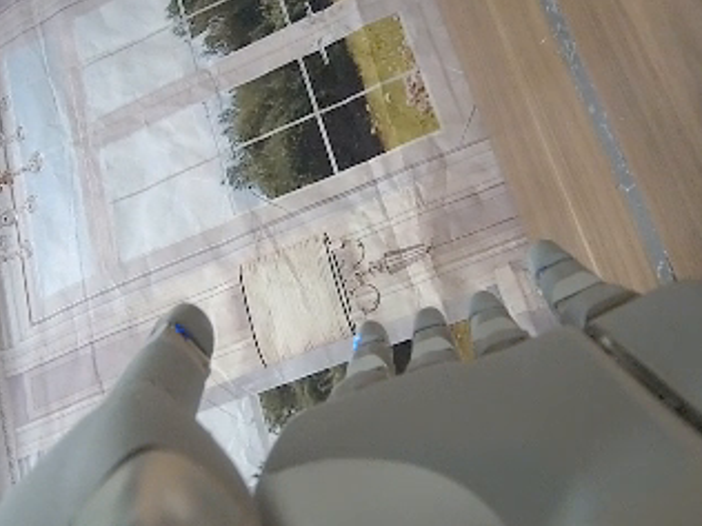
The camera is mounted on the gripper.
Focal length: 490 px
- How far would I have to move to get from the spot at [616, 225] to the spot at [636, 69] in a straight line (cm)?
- around 10.3 cm
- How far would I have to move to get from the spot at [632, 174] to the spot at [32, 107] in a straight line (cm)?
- around 73.7 cm
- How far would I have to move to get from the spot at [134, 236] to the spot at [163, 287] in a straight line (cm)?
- around 7.6 cm
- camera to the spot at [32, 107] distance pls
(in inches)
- around 26.2 in
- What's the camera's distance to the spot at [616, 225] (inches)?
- around 12.2 in
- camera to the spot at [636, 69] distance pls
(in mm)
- around 230 mm
